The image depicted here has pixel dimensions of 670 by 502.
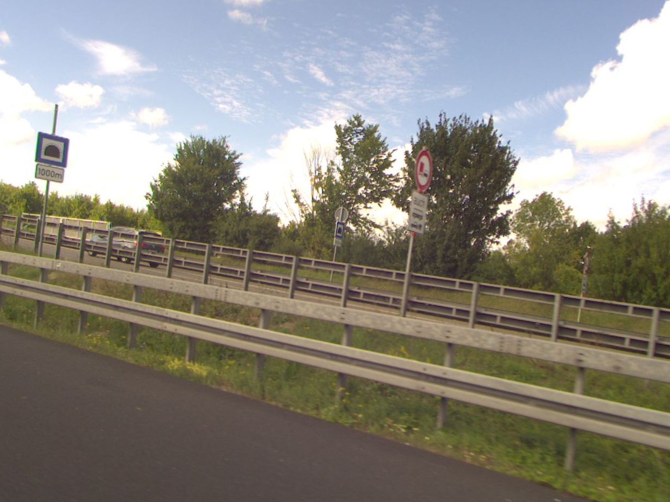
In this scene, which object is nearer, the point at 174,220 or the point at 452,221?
the point at 452,221

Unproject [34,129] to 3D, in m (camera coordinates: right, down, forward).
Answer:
(-8.54, -3.32, 15.30)

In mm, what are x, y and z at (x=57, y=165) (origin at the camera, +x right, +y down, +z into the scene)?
(-8068, -2385, 15640)

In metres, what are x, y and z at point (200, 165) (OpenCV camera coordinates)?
(-9.48, -5.78, 37.70)

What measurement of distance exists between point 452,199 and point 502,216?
2783mm

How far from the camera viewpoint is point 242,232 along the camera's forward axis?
3380cm

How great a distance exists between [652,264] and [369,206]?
1454 centimetres

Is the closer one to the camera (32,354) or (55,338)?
(32,354)

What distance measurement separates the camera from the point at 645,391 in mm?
7350

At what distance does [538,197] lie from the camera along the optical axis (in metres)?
54.7

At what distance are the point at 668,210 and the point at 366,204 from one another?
14.3 m

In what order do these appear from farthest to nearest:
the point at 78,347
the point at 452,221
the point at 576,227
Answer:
the point at 576,227 → the point at 452,221 → the point at 78,347

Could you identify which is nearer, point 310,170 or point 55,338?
point 55,338

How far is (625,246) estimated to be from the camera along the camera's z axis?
2232cm

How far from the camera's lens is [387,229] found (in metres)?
28.0

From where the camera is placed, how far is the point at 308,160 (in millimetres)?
32739

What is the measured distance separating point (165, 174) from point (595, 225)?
3928cm

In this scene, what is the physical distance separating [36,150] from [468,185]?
57.2 ft

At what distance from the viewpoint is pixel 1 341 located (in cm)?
755

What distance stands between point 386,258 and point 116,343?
70.9ft

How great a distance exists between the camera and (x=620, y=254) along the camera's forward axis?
866 inches

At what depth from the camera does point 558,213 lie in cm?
5532

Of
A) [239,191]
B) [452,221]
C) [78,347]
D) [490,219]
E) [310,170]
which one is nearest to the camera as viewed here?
[78,347]
